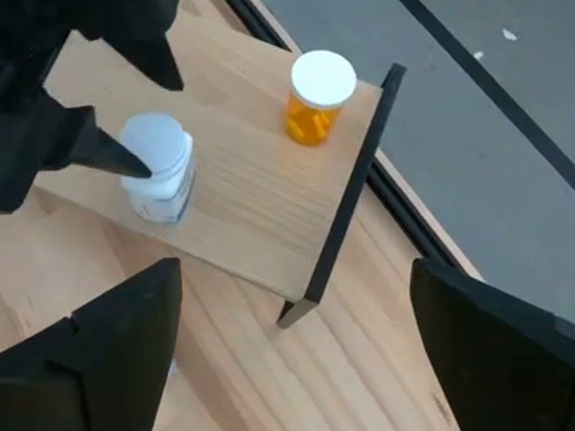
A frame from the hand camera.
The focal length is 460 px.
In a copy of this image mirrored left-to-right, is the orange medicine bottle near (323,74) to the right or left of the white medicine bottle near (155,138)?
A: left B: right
A
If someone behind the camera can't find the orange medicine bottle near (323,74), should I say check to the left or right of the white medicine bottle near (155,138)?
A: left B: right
B
